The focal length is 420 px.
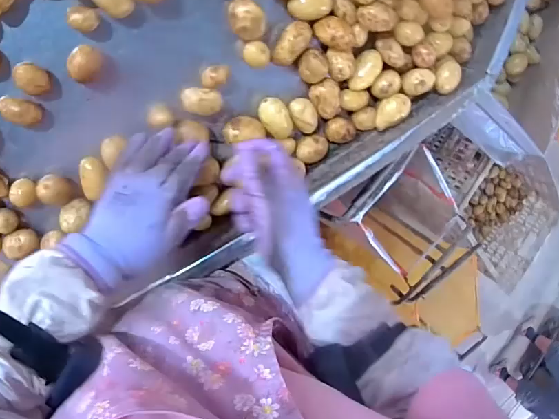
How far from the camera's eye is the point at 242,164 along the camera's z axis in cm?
41.7

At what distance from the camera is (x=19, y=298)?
294 millimetres

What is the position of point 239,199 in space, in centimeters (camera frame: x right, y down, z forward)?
(-4.1, -1.0, 43.1)

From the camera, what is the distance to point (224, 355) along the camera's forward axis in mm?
306

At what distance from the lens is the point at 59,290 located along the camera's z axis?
0.321 m

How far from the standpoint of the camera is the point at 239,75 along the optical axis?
51.7 centimetres

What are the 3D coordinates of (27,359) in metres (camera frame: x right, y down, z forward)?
(-0.199, 0.129, 0.286)

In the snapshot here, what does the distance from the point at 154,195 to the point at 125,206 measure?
31 mm

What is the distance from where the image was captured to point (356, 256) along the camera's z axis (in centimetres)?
140.8

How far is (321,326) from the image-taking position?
0.396 m

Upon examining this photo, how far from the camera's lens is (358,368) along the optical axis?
378 mm

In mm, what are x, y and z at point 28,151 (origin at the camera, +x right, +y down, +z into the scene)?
(-308, -70, 453)

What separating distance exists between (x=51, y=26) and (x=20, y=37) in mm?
39

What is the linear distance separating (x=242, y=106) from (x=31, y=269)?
337 millimetres

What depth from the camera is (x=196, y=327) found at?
34.5 centimetres

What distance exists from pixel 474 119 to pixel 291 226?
51.8 centimetres

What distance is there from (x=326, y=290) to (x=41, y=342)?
262 mm
